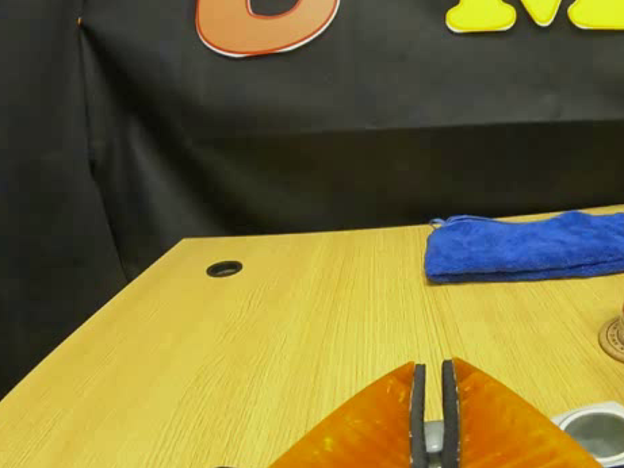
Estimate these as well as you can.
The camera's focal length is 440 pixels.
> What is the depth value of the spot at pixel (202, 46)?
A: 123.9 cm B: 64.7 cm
B: 64.7 cm
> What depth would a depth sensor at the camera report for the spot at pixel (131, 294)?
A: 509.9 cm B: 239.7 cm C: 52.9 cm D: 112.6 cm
C: 52.9 cm
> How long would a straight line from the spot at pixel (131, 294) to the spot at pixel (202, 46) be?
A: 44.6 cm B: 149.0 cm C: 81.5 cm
A: 44.6 cm
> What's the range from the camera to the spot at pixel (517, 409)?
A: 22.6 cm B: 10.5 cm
B: 10.5 cm
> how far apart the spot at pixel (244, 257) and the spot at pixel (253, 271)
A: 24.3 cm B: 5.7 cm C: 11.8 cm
B: 5.7 cm
